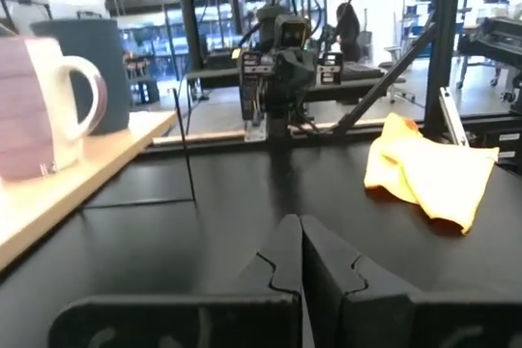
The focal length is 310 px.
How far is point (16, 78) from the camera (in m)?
0.222
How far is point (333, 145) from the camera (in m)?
0.700
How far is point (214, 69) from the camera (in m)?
1.196
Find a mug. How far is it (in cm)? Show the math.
Pixel: (15, 92)
Edges: (33, 38), (33, 177)
Apparent span = 177 - 38 = 139 px
Real span ≈ 10.7 cm
Depth = focal length * real span / apparent span = 310 * 10.7 / 139 = 23.9 cm
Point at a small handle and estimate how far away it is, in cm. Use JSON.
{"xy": [73, 63], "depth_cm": 24.7}
